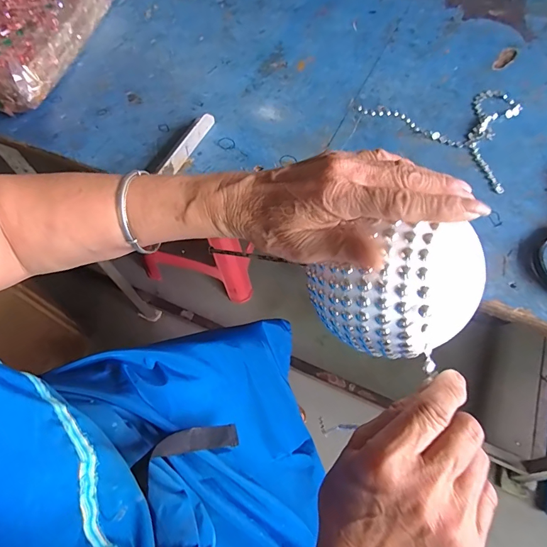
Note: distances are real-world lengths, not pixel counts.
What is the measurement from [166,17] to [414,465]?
82.0cm

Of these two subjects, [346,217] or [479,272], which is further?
[479,272]

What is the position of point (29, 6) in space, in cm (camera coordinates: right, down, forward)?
(-39.8, -43.6, 62.7)

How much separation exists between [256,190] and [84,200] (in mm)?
124

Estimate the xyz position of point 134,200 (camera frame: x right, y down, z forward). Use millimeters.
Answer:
(-99, -52, 273)

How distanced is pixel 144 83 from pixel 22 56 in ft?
0.54

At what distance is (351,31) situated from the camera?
0.64m

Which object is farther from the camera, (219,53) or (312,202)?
(219,53)

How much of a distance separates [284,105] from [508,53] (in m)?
0.35

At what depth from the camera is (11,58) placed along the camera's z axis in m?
0.54

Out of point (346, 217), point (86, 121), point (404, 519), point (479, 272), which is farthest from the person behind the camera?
point (86, 121)

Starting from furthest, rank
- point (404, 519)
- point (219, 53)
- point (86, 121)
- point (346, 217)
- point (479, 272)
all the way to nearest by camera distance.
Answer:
point (219, 53) > point (86, 121) > point (479, 272) > point (346, 217) > point (404, 519)

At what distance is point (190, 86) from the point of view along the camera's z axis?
585mm

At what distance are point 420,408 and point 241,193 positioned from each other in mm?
166

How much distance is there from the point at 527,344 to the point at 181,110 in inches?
38.42

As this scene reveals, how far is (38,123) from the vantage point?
56.9cm

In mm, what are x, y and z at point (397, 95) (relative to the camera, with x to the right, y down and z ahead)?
(176, -253, 545)

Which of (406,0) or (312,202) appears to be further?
(406,0)

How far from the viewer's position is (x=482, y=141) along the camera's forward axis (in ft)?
1.60

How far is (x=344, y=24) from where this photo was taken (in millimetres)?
654

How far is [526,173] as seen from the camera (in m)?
0.46

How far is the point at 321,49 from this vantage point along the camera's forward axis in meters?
0.62

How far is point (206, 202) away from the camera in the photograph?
258 millimetres
